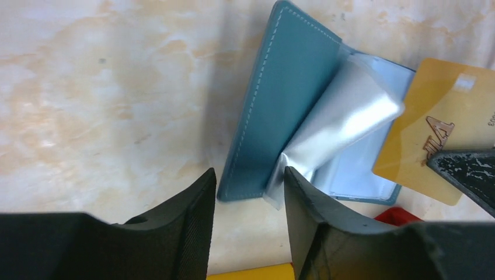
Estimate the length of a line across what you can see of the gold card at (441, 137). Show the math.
Real size ~ 8.4 cm
Endpoints: (417, 190), (474, 67)
Size in pixels = sqrt((474 - 417)**2 + (190 - 67)**2) = 136 px
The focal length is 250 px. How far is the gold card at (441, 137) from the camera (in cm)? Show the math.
Distance from the camera = focal length * real size / size in pixels = 250 * 8.4 / 136 = 15.4 cm
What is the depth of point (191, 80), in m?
0.14
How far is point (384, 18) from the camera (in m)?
0.17
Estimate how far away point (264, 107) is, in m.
0.13
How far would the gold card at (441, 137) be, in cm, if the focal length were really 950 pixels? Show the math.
Distance from the camera = focal length * real size / size in pixels = 950 * 8.4 / 136 = 58.7 cm
